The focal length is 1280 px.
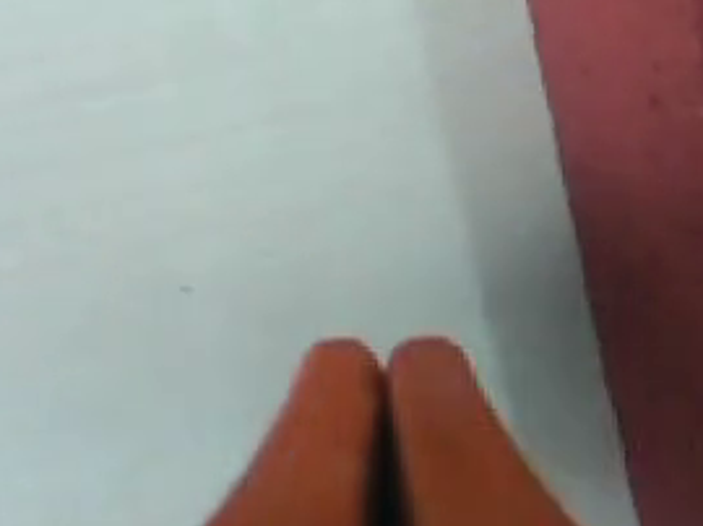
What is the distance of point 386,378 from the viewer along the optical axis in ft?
0.354

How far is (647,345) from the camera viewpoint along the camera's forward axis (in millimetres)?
174

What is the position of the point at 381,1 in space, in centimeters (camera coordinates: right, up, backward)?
(0.4, 3.7, -17.6)

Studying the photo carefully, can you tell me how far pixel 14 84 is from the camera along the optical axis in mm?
167

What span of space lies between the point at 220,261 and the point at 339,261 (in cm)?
1.7

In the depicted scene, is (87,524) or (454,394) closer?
(454,394)

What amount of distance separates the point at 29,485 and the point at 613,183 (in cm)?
8.7

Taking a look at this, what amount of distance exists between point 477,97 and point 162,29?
0.150ft

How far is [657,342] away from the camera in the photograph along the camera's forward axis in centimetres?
17.0

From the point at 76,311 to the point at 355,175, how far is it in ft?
0.137

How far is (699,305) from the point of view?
154 millimetres

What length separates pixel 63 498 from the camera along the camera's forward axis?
0.178 metres

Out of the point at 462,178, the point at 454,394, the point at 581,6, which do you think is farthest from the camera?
the point at 462,178

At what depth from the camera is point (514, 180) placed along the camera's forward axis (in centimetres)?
18.5

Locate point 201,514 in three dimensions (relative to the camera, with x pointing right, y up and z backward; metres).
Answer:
(-0.020, -0.034, -0.182)

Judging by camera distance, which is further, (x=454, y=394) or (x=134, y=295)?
(x=134, y=295)

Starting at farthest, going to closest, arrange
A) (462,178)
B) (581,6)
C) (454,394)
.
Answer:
(462,178)
(581,6)
(454,394)

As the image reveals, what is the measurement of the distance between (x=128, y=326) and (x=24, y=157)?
2.7cm

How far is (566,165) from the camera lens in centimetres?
18.5

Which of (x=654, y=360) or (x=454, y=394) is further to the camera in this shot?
(x=654, y=360)

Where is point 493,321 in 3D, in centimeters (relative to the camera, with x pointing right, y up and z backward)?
(2.1, -0.8, -18.8)

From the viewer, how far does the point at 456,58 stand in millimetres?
180
